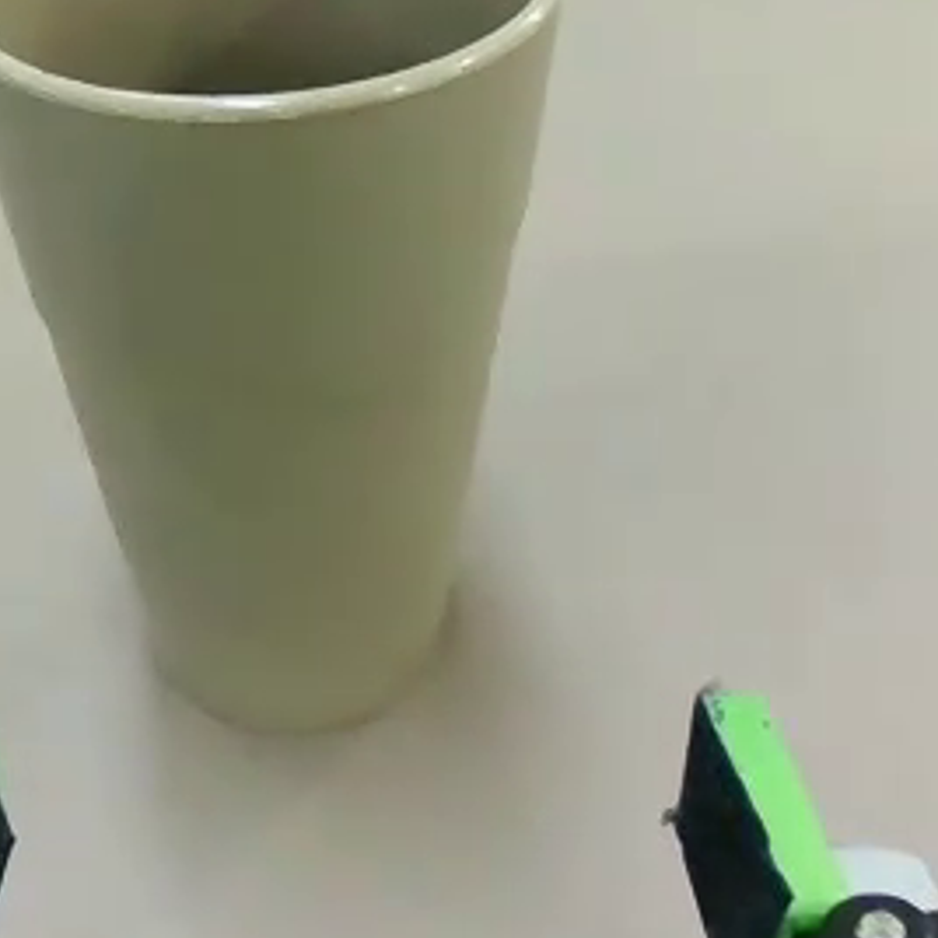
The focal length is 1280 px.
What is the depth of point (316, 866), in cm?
23.5
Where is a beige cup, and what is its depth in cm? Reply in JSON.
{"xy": [288, 404], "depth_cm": 18.3}
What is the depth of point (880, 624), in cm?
26.9
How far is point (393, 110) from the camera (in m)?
0.149
